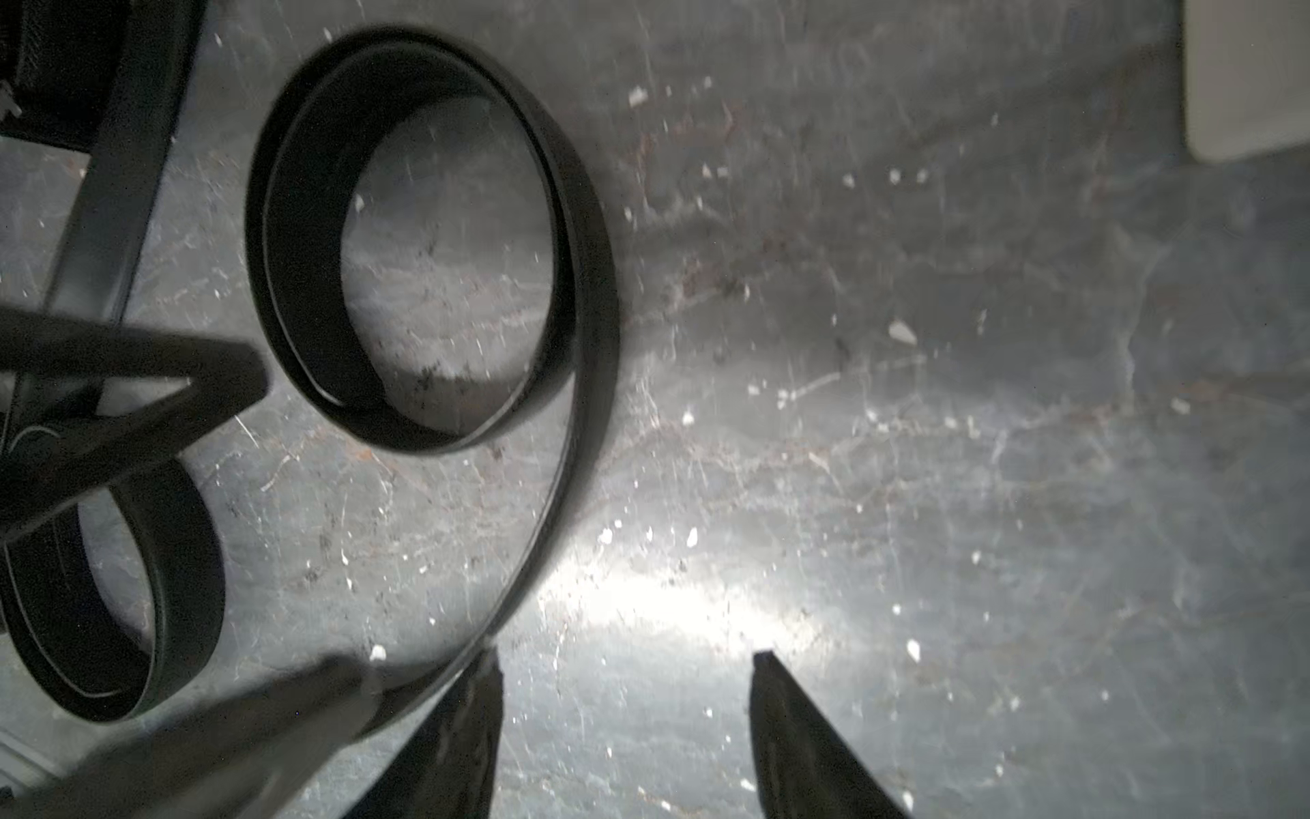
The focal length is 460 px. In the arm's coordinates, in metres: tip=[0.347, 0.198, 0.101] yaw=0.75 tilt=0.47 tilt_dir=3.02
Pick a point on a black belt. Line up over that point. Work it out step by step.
Black belt: at (384, 72)
Where the gripper would land: (713, 522)
Error right in the image ≈ -0.125 m
Error up in the image ≈ 0.161 m
Image right, in the arm's axes = (cos(yaw), sin(yaw)) = (cos(0.75), sin(0.75)) = (0.732, 0.682)
Image up, in the arm's axes = (-sin(yaw), cos(yaw)) = (-0.682, 0.732)
Move = error right × image right + error up × image up = -0.125 × (0.732, 0.682) + 0.161 × (-0.682, 0.732) = (-0.201, 0.033) m
Goal = tip + move = (0.347, 0.198) + (-0.201, 0.033) = (0.146, 0.231) m
Length of the move = √((-0.201)² + 0.033²) = 0.204 m
Already lined up (within 0.02 m)? 0.204 ≥ 0.02, so no
